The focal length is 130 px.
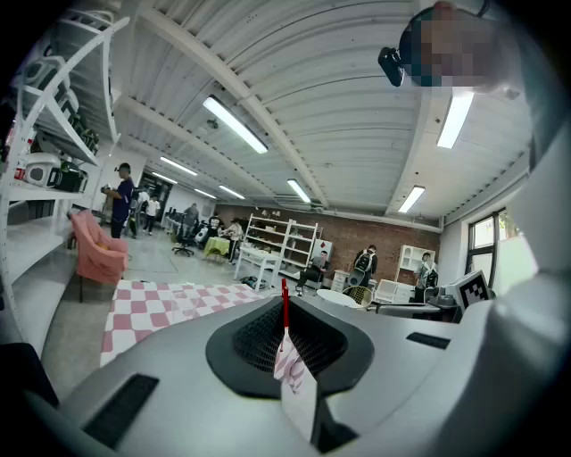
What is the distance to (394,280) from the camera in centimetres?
312.5

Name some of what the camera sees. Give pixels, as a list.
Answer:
- star stick (285, 309)

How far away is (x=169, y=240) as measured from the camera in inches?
159.66

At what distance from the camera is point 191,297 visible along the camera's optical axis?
56.5cm

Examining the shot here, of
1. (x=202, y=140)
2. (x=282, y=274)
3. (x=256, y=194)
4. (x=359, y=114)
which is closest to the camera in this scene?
(x=359, y=114)

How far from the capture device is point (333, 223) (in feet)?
14.26

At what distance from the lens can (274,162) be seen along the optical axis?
2971mm

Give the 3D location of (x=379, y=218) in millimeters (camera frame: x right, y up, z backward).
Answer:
(2857, 334, -3566)

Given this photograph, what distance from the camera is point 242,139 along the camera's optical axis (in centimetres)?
237.7

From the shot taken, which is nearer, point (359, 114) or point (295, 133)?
point (359, 114)

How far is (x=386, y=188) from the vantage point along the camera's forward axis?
8.322ft

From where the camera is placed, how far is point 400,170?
6.030 ft

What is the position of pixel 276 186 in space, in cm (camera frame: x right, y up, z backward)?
(-28.5, 144.7, -437.6)

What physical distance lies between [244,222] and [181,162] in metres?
3.35

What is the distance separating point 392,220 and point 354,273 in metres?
2.08

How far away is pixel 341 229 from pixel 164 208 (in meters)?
7.23

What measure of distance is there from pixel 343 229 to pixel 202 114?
4631 millimetres

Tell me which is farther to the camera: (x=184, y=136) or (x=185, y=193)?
(x=185, y=193)
